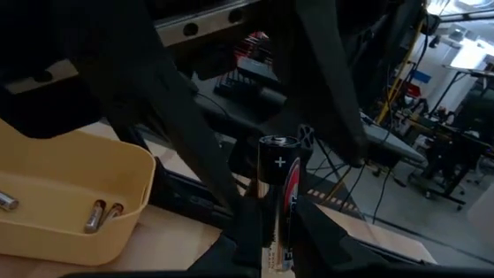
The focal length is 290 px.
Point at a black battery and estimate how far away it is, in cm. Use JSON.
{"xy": [278, 147], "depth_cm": 9.3}
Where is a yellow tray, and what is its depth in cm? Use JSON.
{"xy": [66, 171], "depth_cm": 36.7}
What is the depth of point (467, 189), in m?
4.100
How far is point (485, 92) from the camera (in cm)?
391.2
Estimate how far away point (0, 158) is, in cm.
34.1
